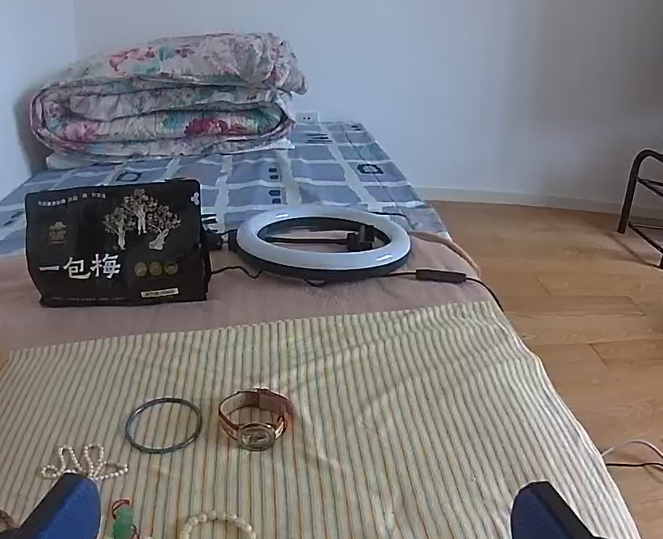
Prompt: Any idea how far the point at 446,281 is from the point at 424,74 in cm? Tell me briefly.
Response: The distance of the point at 446,281 from the point at 424,74 is about 130.1 cm.

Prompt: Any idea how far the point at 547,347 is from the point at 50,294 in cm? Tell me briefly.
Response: The distance of the point at 547,347 from the point at 50,294 is about 105.0 cm.

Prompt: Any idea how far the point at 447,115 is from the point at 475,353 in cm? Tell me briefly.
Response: The distance of the point at 447,115 from the point at 475,353 is about 148.7 cm.

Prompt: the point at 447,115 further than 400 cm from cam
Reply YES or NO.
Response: NO

